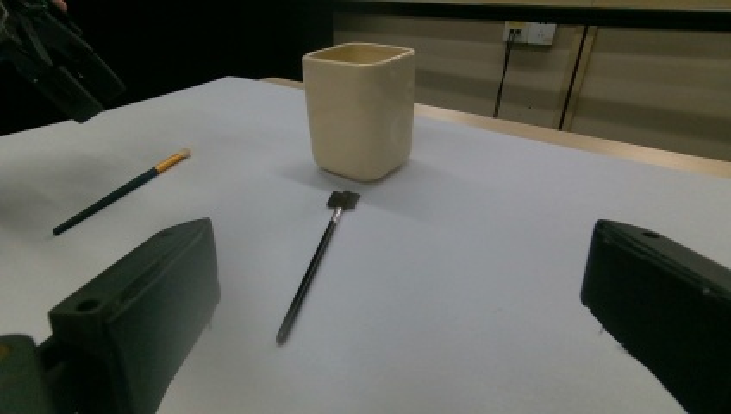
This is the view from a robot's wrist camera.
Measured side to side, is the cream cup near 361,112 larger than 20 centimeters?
No
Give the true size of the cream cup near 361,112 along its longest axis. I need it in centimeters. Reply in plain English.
Taking its longest dimension, the cream cup near 361,112 measures about 13.8 centimeters.
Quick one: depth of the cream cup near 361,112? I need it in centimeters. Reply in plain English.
The camera is separated from the cream cup near 361,112 by 31.2 centimeters.
